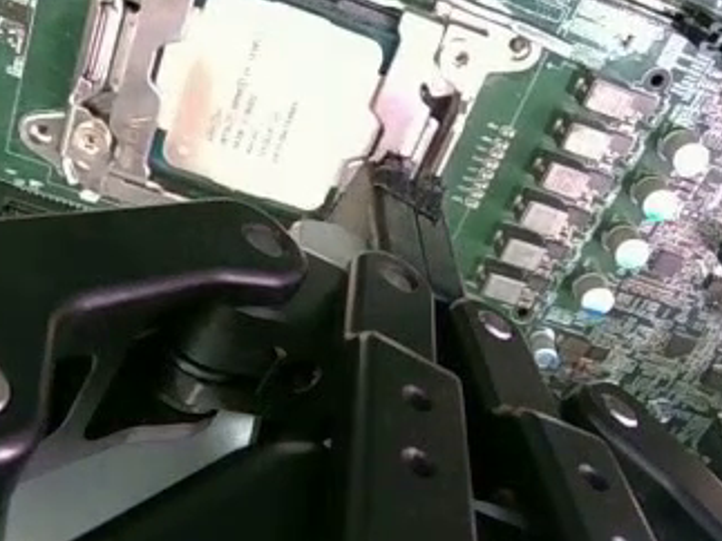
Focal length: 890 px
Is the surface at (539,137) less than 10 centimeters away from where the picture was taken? no
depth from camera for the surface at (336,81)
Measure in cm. 18.7 centimeters from the camera.
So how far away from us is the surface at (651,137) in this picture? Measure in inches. The depth is 8.0 inches.
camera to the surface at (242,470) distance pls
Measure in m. About 0.083 meters from the camera.
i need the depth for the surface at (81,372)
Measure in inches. It's about 3.7 inches away.
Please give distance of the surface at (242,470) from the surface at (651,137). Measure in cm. About 15.2 centimeters.
